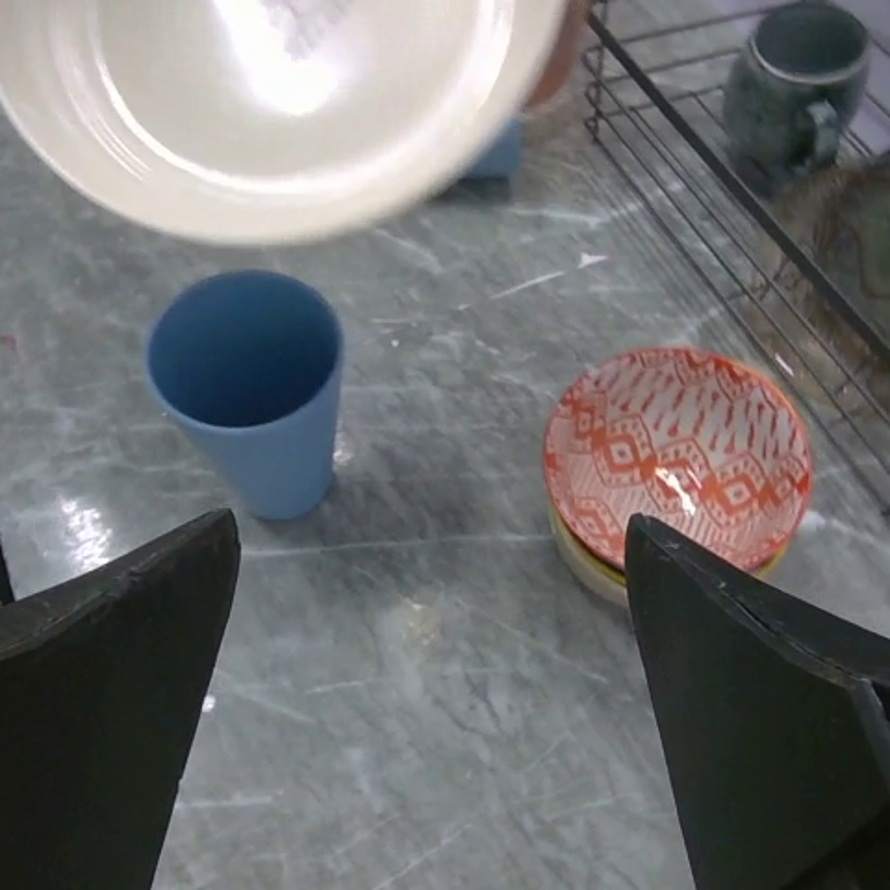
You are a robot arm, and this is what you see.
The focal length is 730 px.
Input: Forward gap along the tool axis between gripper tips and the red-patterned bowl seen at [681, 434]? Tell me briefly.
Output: About 16.2 centimetres, forward only.
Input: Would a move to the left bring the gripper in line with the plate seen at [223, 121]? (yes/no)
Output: Yes.
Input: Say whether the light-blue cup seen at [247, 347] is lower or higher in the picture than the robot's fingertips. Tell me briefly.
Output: The light-blue cup seen at [247, 347] is higher in the picture.
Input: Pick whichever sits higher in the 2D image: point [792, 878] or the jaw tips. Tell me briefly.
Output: In the 2D image, the jaw tips appear higher than point [792, 878].
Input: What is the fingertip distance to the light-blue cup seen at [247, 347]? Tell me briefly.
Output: Something like 25.0 centimetres.
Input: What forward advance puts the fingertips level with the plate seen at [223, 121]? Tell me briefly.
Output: Something like 16.2 centimetres.
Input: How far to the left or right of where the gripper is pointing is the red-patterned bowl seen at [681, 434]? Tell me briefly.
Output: Close to 12.1 centimetres right.
